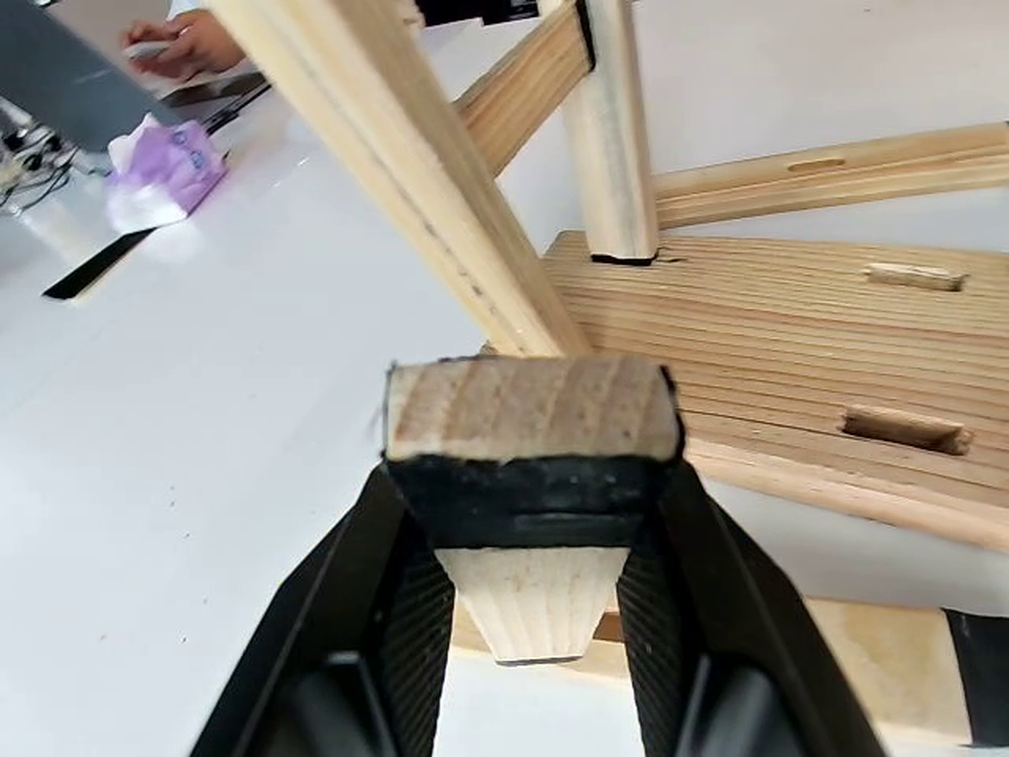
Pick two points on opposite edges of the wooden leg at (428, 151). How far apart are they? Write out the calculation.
True size ~ 3.3 cm
Edges: (374, 198), (462, 123)
Size in pixels = sqrt((462 - 374)**2 + (198 - 123)**2) = 116 px
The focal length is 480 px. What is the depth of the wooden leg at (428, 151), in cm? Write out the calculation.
Distance from the camera = focal length * true size / size in pixels = 480 * 3.3 / 116 = 13.7 cm
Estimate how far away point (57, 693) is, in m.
0.21
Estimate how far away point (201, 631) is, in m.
0.21
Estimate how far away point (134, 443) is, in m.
0.31
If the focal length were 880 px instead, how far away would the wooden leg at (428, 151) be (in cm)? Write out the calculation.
Distance from the camera = focal length * true size / size in pixels = 880 * 3.3 / 116 = 25.0 cm
